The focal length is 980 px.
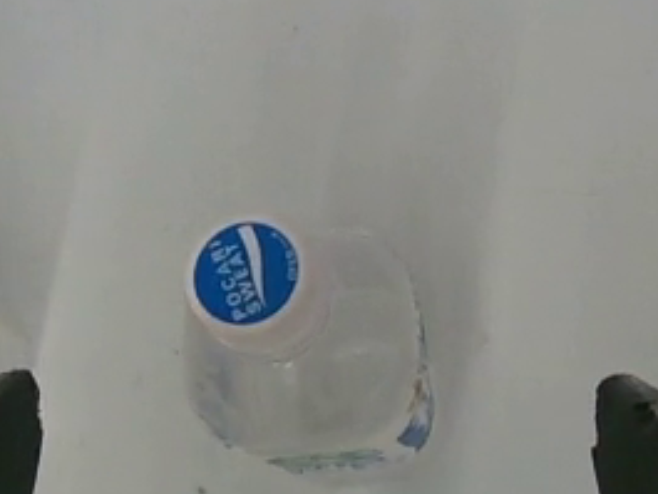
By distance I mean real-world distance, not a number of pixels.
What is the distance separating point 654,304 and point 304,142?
167mm

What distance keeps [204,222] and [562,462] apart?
187 millimetres

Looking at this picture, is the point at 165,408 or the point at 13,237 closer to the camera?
the point at 165,408

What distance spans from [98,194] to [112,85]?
5.6cm

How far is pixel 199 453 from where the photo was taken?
16.08 inches

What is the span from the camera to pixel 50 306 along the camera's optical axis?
441 millimetres

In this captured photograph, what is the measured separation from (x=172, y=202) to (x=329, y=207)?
0.240 feet

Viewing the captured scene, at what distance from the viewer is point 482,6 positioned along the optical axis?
1.470 ft

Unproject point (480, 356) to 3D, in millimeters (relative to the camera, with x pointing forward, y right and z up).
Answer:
(400, 62, -45)

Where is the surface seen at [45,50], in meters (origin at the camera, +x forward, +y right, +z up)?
(0.484, -0.141, 0.097)

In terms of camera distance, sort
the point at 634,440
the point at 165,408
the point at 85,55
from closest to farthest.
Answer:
the point at 634,440 < the point at 165,408 < the point at 85,55

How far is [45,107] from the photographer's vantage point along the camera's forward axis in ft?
1.555

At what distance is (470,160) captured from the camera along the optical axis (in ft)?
1.398

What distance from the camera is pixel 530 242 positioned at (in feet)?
1.346

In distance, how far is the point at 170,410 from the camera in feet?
1.365

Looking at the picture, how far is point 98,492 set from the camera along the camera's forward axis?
411 mm

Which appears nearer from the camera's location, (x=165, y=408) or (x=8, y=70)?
(x=165, y=408)

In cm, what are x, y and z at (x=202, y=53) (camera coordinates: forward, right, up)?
(46.7, -6.1, 9.2)

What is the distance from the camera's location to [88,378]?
42.8cm

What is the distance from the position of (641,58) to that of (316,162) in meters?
0.149

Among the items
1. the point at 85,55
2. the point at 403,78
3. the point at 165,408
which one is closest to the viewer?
the point at 165,408
